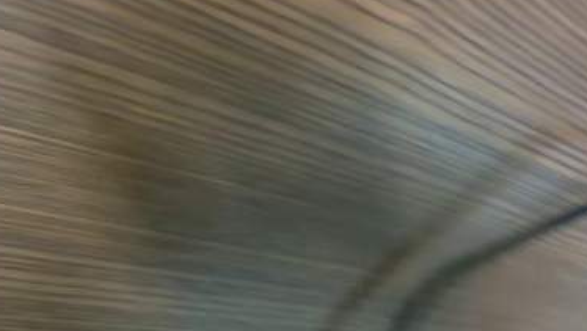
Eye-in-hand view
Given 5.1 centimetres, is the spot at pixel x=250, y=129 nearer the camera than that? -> No
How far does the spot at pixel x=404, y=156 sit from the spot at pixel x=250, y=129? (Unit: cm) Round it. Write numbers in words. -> Five centimetres
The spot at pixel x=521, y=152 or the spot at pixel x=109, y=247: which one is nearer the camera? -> The spot at pixel x=109, y=247
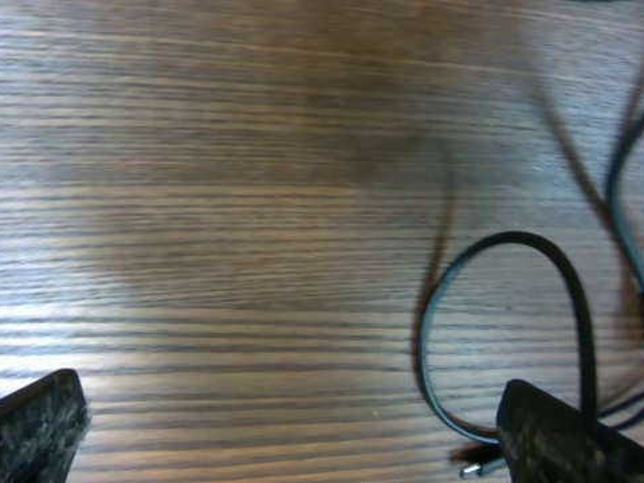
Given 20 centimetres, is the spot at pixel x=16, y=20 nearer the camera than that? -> Yes
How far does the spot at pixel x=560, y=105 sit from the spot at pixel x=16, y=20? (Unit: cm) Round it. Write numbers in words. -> Fourteen centimetres
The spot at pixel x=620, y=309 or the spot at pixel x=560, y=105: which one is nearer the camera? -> The spot at pixel x=560, y=105
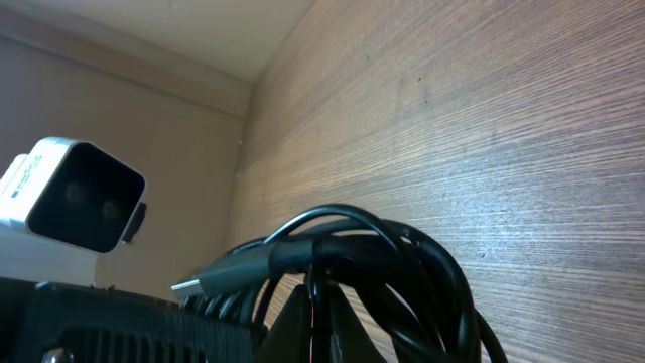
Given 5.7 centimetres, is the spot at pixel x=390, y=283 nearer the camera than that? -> No
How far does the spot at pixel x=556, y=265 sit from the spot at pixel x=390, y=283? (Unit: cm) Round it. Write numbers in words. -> Fourteen centimetres
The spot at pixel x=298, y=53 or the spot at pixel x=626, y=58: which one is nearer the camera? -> The spot at pixel x=626, y=58
